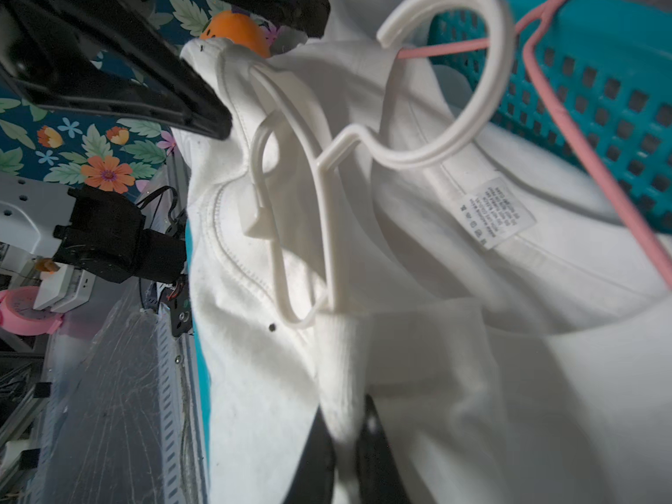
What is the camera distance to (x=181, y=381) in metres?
0.374

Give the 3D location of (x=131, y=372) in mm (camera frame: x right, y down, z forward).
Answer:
(-317, 173, 462)

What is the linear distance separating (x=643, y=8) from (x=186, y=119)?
0.178 m

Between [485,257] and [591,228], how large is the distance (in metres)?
0.042

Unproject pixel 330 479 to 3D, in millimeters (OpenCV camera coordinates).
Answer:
(-1, 45, 64)

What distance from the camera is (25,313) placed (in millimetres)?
682

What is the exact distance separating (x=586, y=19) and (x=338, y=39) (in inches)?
5.16

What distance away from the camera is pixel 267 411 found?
0.424ft

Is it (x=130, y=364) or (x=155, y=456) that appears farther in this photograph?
(x=130, y=364)

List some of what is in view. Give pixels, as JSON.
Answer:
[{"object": "white t-shirt", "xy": [540, 397]}, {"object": "white hanger", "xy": [327, 226]}]

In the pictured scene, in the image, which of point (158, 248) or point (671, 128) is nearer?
point (671, 128)

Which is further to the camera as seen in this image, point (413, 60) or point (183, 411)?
point (183, 411)

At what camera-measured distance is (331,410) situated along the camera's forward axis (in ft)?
0.245

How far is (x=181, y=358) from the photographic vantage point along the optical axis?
0.388m

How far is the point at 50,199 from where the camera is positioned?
31.6 cm

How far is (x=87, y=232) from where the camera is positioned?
0.333m

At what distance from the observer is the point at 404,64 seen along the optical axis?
0.571 feet

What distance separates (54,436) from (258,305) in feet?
2.328
